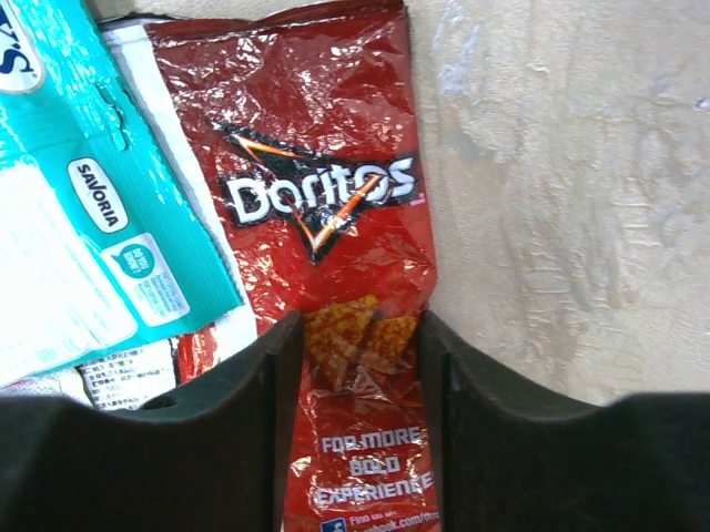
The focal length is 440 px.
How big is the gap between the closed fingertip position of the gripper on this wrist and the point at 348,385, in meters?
0.02

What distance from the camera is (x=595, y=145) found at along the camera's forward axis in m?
0.13

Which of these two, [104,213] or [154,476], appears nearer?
[154,476]

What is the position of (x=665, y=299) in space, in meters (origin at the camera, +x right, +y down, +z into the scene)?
(0.106, 0.010, 0.151)

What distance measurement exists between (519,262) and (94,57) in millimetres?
142

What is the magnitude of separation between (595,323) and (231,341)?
13.2 cm

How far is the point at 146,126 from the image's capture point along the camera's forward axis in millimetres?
126

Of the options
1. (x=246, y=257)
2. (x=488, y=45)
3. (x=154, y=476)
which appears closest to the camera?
(x=154, y=476)

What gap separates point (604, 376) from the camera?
0.17 meters

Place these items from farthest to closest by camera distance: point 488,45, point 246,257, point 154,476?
1. point 246,257
2. point 488,45
3. point 154,476

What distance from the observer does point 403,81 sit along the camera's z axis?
0.12m

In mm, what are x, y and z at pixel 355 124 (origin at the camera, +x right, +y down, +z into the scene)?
(-2, -41, 122)

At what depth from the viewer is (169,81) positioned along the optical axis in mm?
120

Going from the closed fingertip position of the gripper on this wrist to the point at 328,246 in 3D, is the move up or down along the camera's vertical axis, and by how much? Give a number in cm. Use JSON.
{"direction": "up", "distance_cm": 2.4}

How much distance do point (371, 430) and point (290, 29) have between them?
0.403ft

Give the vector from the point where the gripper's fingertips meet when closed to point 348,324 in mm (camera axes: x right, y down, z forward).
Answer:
(-3, 1, -9)

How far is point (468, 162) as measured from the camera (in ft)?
0.45

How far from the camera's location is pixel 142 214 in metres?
0.13

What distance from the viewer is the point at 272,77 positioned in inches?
4.66

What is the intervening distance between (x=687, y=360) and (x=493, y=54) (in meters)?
0.13

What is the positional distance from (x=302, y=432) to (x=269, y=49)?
97 mm

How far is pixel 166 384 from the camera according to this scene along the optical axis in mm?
157

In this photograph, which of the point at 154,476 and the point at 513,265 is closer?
the point at 154,476

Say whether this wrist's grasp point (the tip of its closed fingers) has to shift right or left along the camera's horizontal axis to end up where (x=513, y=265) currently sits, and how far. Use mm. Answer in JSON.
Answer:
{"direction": "right", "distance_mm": 53}

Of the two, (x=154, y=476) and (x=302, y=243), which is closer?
(x=154, y=476)

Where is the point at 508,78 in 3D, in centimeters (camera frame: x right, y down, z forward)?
(4.2, -5.6, 12.5)

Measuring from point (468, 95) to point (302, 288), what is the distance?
0.256ft
